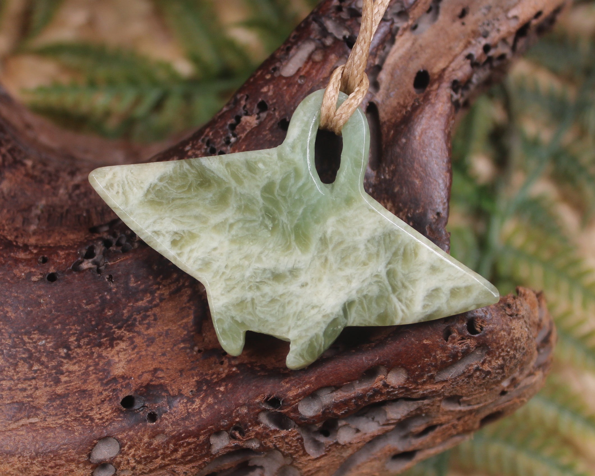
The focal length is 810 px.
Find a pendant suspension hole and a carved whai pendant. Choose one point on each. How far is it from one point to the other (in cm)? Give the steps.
Pendant suspension hole: pixel (327, 154), depth ≈ 11.0 cm
Carved whai pendant: pixel (291, 242), depth ≈ 10.3 cm
Difference in the image plane ≈ 1.3 cm
Depth difference = 11.0 − 10.3 = 0.7 cm
Total distance = √(difference in the image plane² + depth difference²) = √(1.3² + 0.7²) = 1.5 cm
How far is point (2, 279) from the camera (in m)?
0.11
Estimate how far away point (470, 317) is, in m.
0.10
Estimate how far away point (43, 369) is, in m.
0.10
